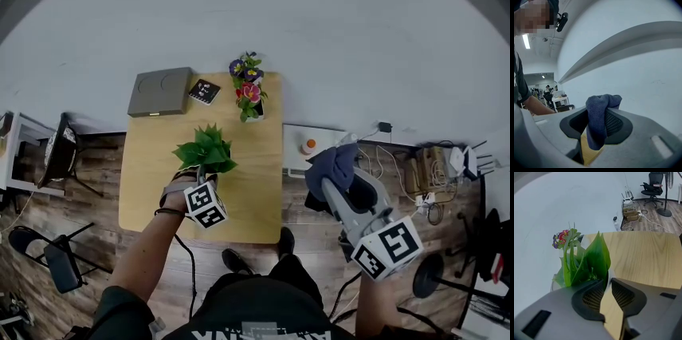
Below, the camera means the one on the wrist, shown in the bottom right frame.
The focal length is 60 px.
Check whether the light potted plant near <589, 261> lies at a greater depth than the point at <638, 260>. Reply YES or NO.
NO
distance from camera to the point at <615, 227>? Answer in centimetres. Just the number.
68.7
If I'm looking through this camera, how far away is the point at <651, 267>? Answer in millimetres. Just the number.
123
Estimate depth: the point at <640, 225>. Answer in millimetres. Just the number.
920
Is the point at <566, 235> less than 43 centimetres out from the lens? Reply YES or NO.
YES
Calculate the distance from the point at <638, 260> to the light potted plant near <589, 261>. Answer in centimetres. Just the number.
15.2
